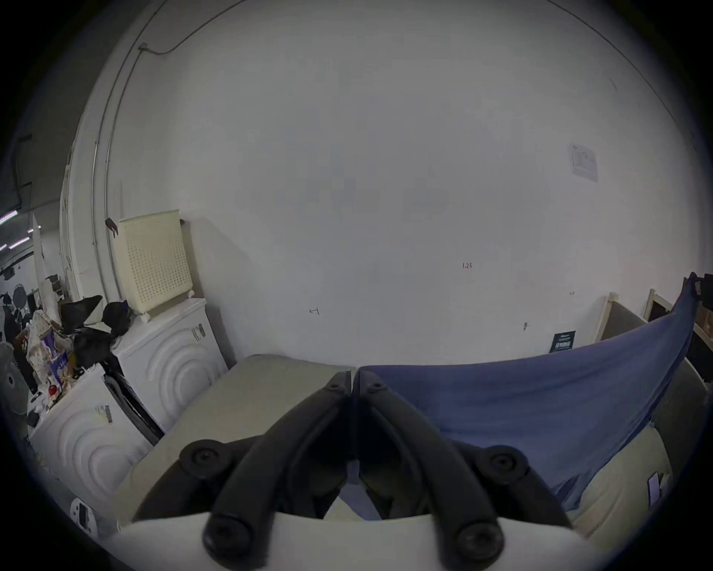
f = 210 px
The z-distance from the camera to the spot at (387, 202) is 71.4 cm.
The direct distance between the spot at (305, 106) and the spot at (387, 202) works out to 53.6 cm.
The spot at (274, 149) lies at roughly 71.4 cm from the camera.
The straight-line distance between the spot at (388, 271) and the spot at (189, 291) is 105.1 cm.
In this image, the depth of the spot at (388, 271) is roughly 79.6 cm.
In this image, the depth of the spot at (189, 291) is roughly 92.5 cm.
The camera sees the spot at (244, 190) at a depth of 79.9 cm.
From the spot at (196, 316) to the spot at (274, 149) it is 86.6 cm.
